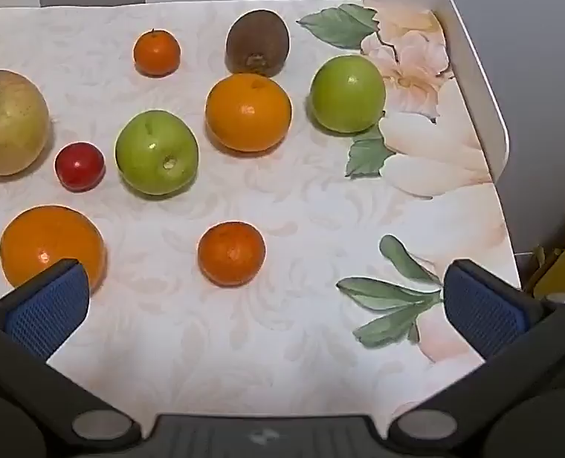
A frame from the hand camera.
Query: Looking at this photo, what's the depth of the spot at pixel (39, 396)? Use centimetres. Digits only.
Result: 6.6
Query: The spot at pixel (251, 1) to the spot at pixel (7, 49), how far? Use centimetres. Digits only.
Result: 22.2
Query: Depth of the spot at pixel (251, 1) from the viewer? Use centimetres. Digits only.
Result: 45.9
Query: Depth ordering question: the spot at pixel (7, 49) in front of the spot at pixel (453, 291) relative to the camera? Return a boolean.
Result: False
Query: Could you estimate how far the spot at pixel (319, 139) is from the camera? Use centimetres. Digits only.
Result: 39.1
Query: In the actual world, the spot at pixel (39, 396) is how far from the spot at pixel (453, 291)? Use centimetres. Digits only.
Result: 9.8
Query: Need depth of the spot at pixel (392, 215) from the camera. Use centimetres. Digits only.
Result: 35.9
Query: Judging from the image, how far is the spot at pixel (392, 215) from the spot at pixel (319, 139)? Use centimetres. Digits only.
Result: 7.9
